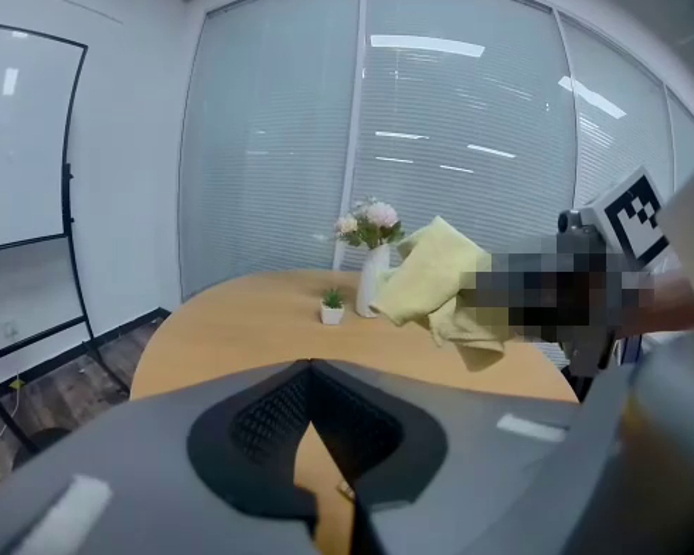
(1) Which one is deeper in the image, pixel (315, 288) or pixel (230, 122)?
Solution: pixel (230, 122)
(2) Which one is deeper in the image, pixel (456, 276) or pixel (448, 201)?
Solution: pixel (448, 201)
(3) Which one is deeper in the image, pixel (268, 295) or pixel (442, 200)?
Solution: pixel (442, 200)
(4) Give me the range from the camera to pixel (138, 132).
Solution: ~70.6 centimeters
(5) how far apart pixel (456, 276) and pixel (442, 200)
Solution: ~81.7 centimeters
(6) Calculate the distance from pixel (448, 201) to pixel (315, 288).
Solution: ~67.5 centimeters
